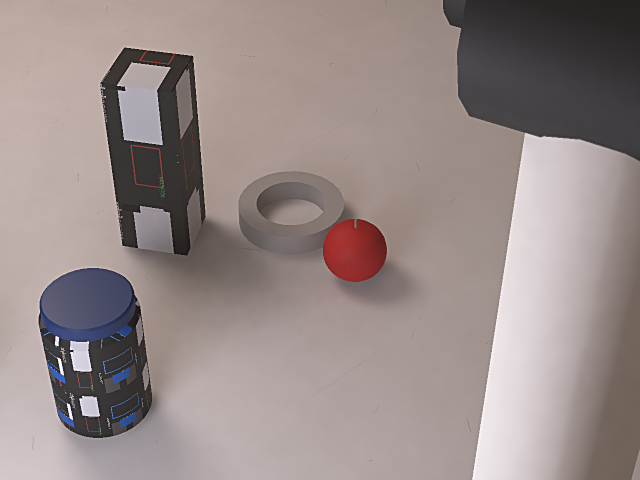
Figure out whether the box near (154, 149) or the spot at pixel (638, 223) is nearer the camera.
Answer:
spot at pixel (638, 223)
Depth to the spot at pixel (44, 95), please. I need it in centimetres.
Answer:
148.6
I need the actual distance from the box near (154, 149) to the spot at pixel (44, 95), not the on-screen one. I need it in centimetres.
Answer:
38.0
